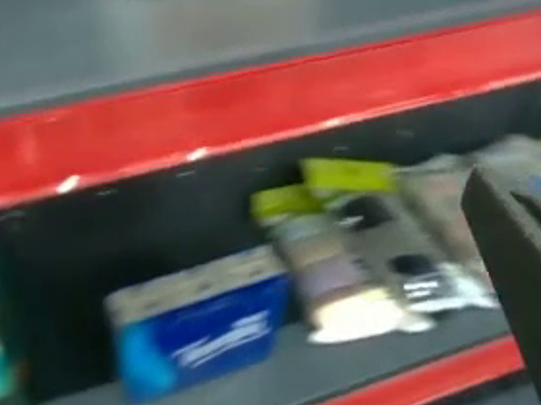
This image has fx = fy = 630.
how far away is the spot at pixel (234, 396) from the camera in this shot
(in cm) approx. 63.6 centimetres
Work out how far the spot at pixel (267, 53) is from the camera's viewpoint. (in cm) approx. 31.2 centimetres
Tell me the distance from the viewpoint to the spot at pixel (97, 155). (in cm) approx. 29.9 centimetres
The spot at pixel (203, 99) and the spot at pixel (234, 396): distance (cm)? approx. 41.0 centimetres
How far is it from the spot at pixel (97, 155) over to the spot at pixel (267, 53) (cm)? approx. 9.6 centimetres
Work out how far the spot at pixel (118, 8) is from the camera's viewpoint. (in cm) approx. 34.6 centimetres
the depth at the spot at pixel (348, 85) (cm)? approx. 33.7 centimetres
